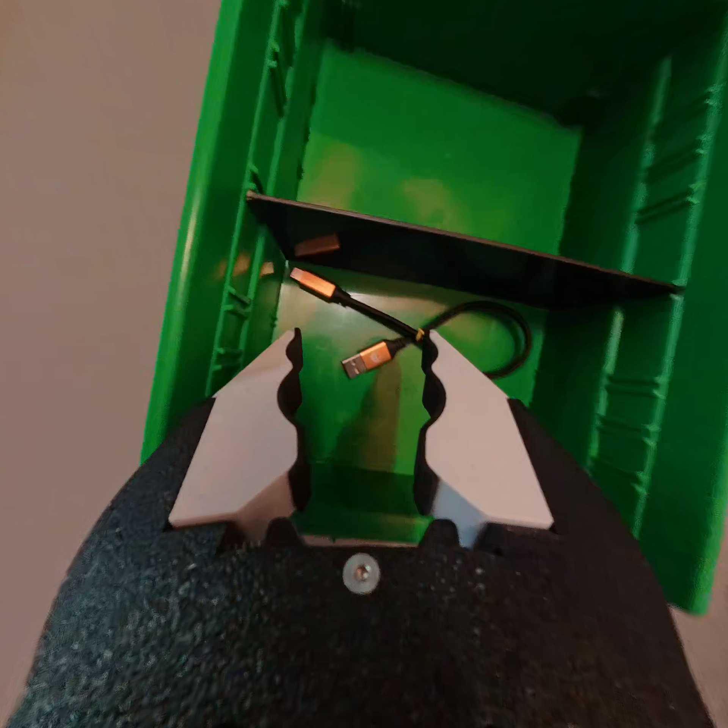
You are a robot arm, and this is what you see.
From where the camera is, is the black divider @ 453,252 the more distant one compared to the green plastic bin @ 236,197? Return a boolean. true
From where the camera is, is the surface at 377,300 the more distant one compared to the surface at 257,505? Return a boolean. true
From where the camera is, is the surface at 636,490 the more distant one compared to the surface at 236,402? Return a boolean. true
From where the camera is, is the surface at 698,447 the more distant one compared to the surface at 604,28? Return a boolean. false
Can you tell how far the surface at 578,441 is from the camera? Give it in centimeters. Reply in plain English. The depth of the surface at 578,441 is 17.9 cm.
